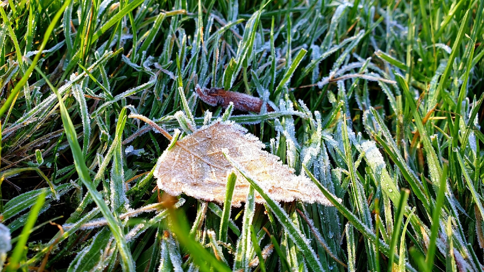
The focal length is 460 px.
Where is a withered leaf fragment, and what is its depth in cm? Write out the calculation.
Location: (212, 168)
Edges: (160, 156), (328, 201)
Size in the image = sqrt((328 - 160)**2 + (201 - 156)**2) = 174 px
True size ~ 5.5 cm
Distance from the camera = focal length * true size / size in the image = 460 * 5.5 / 174 = 14.5 cm
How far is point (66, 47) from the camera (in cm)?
18.0
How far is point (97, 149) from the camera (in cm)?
15.8
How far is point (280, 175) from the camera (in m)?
0.144
